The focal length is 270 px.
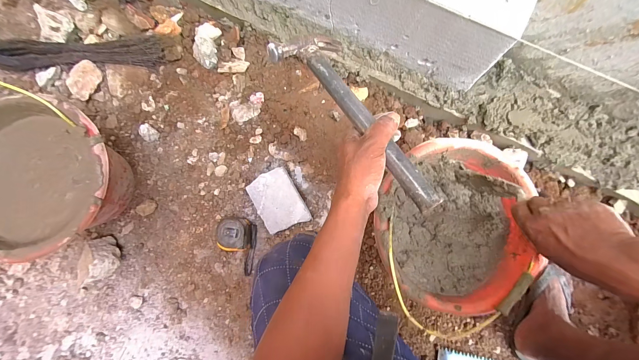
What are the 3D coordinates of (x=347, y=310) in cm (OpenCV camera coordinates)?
(3.0, 14.1, 29.1)

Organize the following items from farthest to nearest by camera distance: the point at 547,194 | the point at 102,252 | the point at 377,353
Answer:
1. the point at 547,194
2. the point at 102,252
3. the point at 377,353

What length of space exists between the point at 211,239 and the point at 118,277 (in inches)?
9.48

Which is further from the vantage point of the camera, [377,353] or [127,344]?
[127,344]

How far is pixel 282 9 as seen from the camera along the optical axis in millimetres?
712

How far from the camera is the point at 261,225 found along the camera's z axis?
671mm

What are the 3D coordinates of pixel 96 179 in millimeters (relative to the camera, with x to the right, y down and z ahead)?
(-407, -1, 492)

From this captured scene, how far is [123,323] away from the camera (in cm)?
63.5

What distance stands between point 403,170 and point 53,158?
0.66 meters

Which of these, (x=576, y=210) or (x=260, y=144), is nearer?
(x=576, y=210)

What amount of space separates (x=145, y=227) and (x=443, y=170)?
69.0 centimetres

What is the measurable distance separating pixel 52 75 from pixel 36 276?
519 millimetres

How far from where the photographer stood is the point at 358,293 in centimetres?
35.3

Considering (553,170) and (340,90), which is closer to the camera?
(340,90)

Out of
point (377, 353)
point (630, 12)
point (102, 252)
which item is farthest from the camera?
point (102, 252)

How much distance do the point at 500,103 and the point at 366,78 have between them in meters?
0.34

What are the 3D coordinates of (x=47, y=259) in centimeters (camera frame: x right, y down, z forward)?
(-66.9, 19.4, 66.2)

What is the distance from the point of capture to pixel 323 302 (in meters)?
0.28

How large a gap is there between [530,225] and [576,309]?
0.49 metres

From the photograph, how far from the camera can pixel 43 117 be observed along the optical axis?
513 mm

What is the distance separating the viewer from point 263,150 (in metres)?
0.69

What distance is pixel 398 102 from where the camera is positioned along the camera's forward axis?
2.375 feet

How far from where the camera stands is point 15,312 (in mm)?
667
